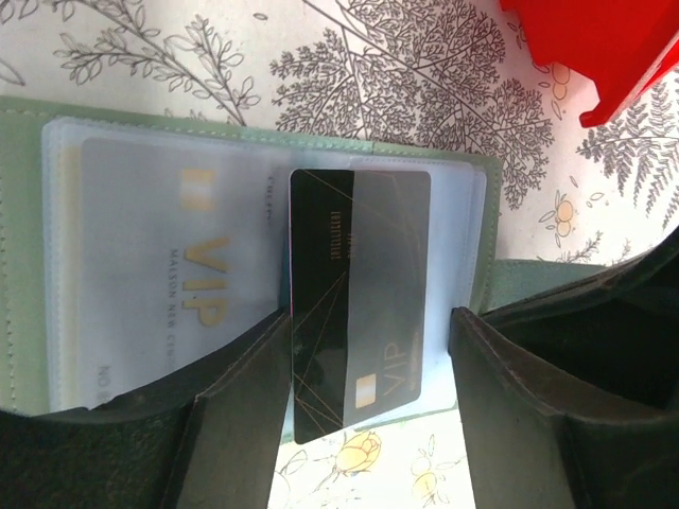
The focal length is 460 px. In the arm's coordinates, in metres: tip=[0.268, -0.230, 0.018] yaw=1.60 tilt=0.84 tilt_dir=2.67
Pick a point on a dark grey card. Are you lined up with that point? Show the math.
Dark grey card: at (359, 286)
Going straight down, the gripper lands at: (365, 311)
Gap right in the image ~ -0.003 m
Gap up in the image ~ 0.009 m
Image right, in the arm's axes = (cos(yaw), sin(yaw)) = (cos(1.60), sin(1.60)) = (-0.029, 1.000)
Image up, in the arm's axes = (-sin(yaw), cos(yaw)) = (-1.000, -0.029)
Move = gap right * image right + gap up * image up = -0.003 * (-0.029, 1.000) + 0.009 * (-1.000, -0.029) = (-0.009, -0.003) m
Target = tip + move = (0.268, -0.230) + (-0.009, -0.003) = (0.259, -0.233) m
Distance to move = sqrt((-0.009)**2 + (-0.003)**2) = 0.009 m
Lined up (within 0.02 m)? 0.009 < 0.02, so yes
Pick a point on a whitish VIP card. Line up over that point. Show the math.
Whitish VIP card: at (162, 243)
Going straight down, the gripper lands at: (365, 311)
Gap right in the image ~ -0.060 m
Gap up in the image ~ 0.026 m
Image right, in the arm's axes = (cos(yaw), sin(yaw)) = (cos(1.60), sin(1.60)) = (-0.029, 1.000)
Image up, in the arm's axes = (-sin(yaw), cos(yaw)) = (-1.000, -0.029)
Move = gap right * image right + gap up * image up = -0.060 * (-0.029, 1.000) + 0.026 * (-1.000, -0.029) = (-0.024, -0.061) m
Target = tip + move = (0.268, -0.230) + (-0.024, -0.061) = (0.244, -0.291) m
Distance to move = sqrt((-0.024)**2 + (-0.061)**2) = 0.066 m
Already lined up (within 0.02 m)? 0.066 >= 0.02, so no
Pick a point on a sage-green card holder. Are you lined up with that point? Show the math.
Sage-green card holder: at (7, 265)
Going straight down, the gripper lands at: (365, 311)
Gap right in the image ~ -0.096 m
Gap up in the image ~ 0.022 m
Image right, in the arm's axes = (cos(yaw), sin(yaw)) = (cos(1.60), sin(1.60)) = (-0.029, 1.000)
Image up, in the arm's axes = (-sin(yaw), cos(yaw)) = (-1.000, -0.029)
Move = gap right * image right + gap up * image up = -0.096 * (-0.029, 1.000) + 0.022 * (-1.000, -0.029) = (-0.019, -0.097) m
Target = tip + move = (0.268, -0.230) + (-0.019, -0.097) = (0.249, -0.327) m
Distance to move = sqrt((-0.019)**2 + (-0.097)**2) = 0.099 m
Lined up (within 0.02 m)? 0.099 >= 0.02, so no
